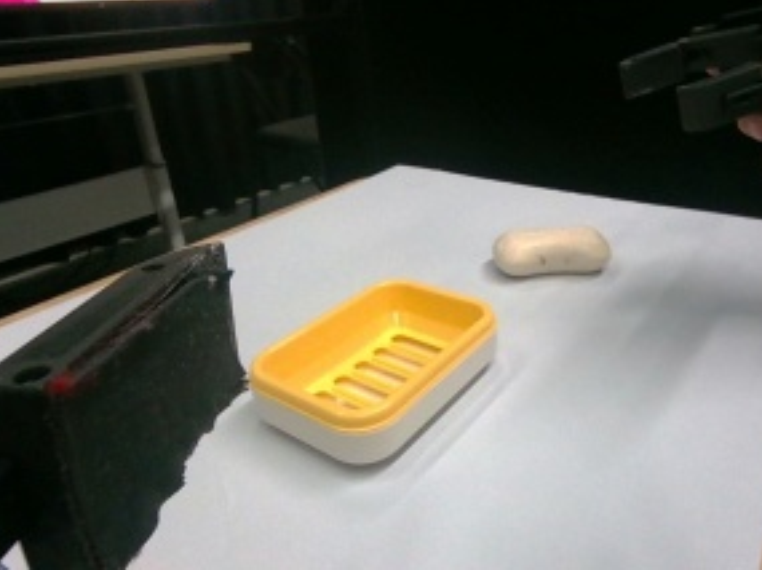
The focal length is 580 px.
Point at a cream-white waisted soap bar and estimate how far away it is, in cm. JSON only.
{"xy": [560, 250], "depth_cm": 46.0}
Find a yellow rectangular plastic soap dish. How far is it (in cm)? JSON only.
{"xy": [354, 381], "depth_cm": 33.8}
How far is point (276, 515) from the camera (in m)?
0.263
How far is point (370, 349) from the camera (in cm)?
37.0
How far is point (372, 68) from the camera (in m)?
1.198
